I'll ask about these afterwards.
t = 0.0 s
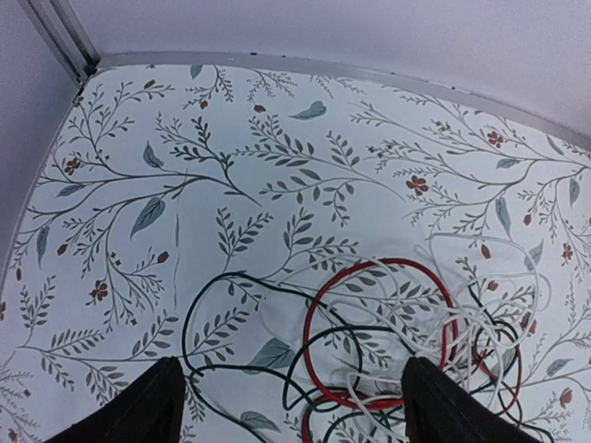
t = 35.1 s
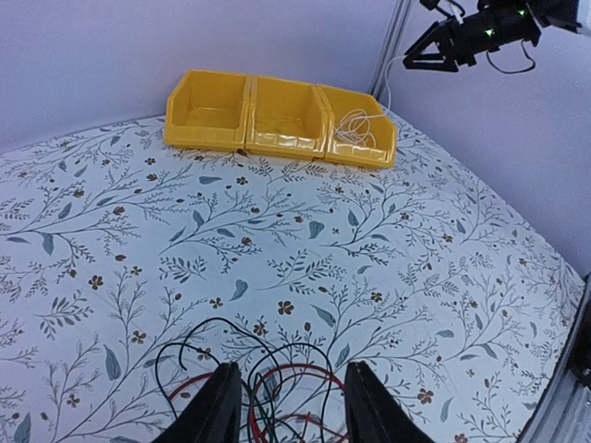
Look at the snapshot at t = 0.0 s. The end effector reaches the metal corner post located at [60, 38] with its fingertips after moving 240 mm left, 156 mm up and 220 mm forward.
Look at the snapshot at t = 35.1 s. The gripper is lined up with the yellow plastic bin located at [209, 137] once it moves 122 mm left and 5 mm up.
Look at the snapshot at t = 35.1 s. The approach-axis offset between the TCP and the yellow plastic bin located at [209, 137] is 379 mm.
